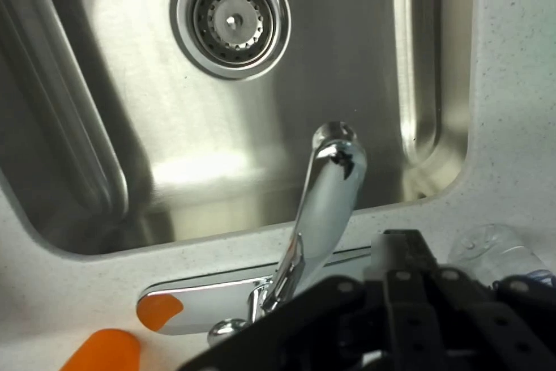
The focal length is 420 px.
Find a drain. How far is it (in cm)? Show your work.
Pixel: (232, 32)
Opposite edges: (178, 39), (286, 39)
Size in the image = 286 - 178 = 108 px
Real size ~ 11.4 cm
Distance from the camera = focal length * real size / size in the image = 420 * 11.4 / 108 = 44.3 cm
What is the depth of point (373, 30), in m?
0.44
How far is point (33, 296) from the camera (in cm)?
37.7
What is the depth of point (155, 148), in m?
0.48
